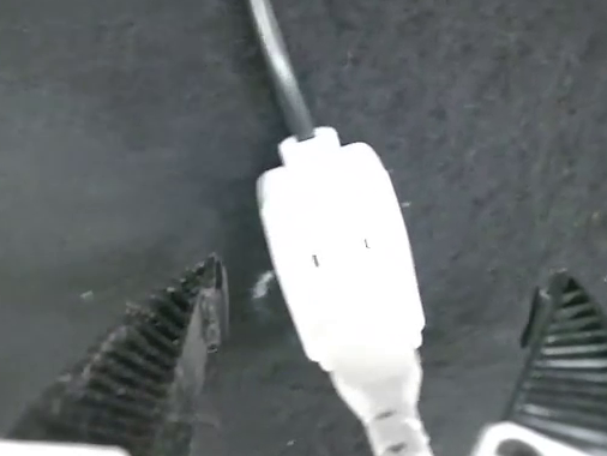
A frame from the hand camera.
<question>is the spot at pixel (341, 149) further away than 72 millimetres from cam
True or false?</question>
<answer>true</answer>
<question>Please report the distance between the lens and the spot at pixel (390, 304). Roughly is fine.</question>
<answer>121 millimetres</answer>
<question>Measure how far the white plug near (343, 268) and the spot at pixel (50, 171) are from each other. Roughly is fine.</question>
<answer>70 millimetres</answer>
